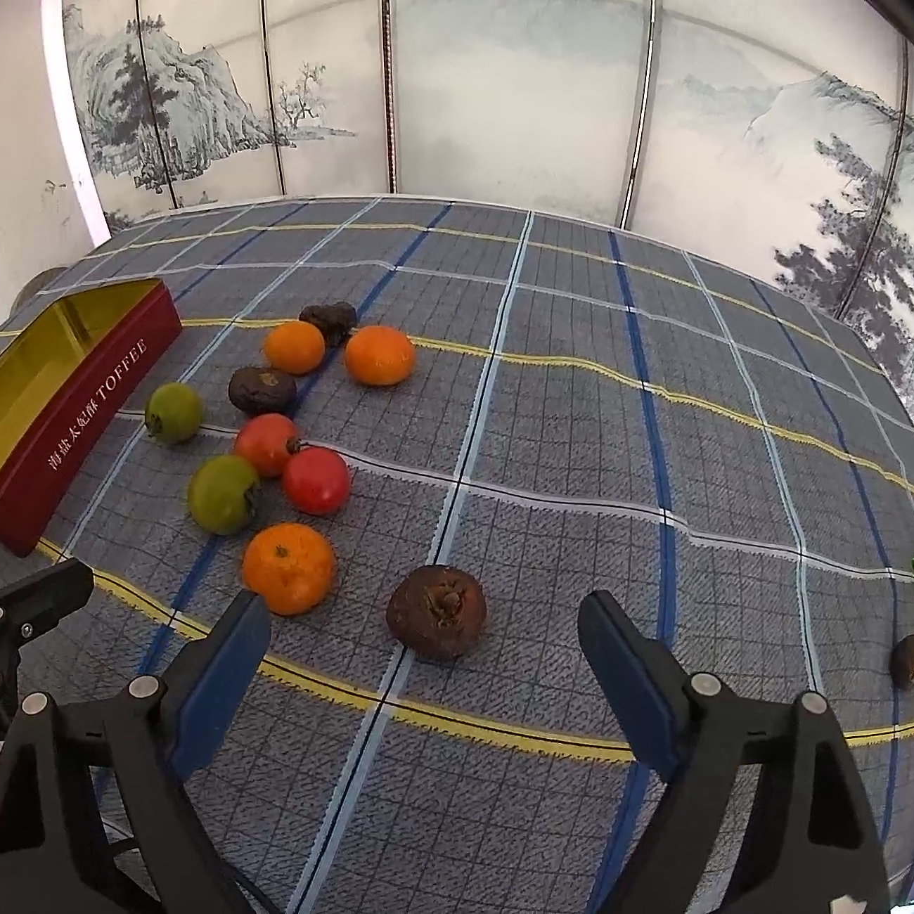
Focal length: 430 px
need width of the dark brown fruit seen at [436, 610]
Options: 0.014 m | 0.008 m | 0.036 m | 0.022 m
0.036 m
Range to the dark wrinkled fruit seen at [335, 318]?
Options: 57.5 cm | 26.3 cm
26.3 cm
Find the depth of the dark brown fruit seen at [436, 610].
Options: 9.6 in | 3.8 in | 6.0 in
6.0 in
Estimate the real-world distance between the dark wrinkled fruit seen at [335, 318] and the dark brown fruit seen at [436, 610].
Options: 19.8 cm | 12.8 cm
19.8 cm
